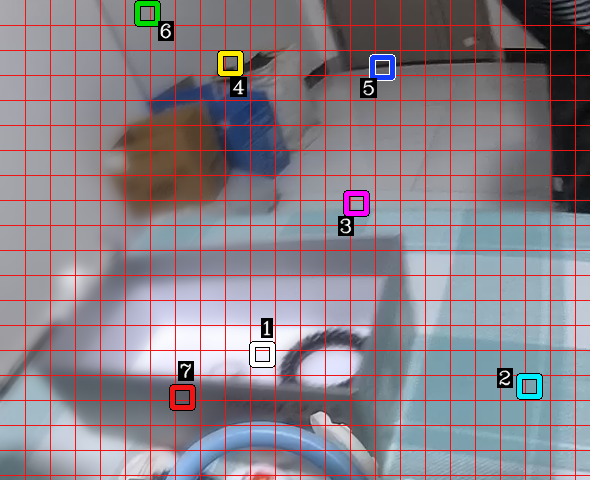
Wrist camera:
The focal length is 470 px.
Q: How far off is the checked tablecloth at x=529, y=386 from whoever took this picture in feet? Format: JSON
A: {"answer_ft": 0.6}
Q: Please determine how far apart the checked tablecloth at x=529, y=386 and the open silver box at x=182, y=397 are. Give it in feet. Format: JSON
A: {"answer_ft": 0.5}
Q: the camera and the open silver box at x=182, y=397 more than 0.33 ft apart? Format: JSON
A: {"answer": true}
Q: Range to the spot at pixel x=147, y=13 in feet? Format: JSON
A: {"answer_ft": 4.6}
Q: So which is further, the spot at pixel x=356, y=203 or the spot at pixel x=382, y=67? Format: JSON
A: {"answer": "spot at pixel x=382, y=67"}
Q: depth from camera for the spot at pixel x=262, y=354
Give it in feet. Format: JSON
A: {"answer_ft": 0.9}
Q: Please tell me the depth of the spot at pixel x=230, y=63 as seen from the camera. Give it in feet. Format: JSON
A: {"answer_ft": 5.9}
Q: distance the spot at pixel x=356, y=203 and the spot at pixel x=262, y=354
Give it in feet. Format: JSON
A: {"answer_ft": 3.4}
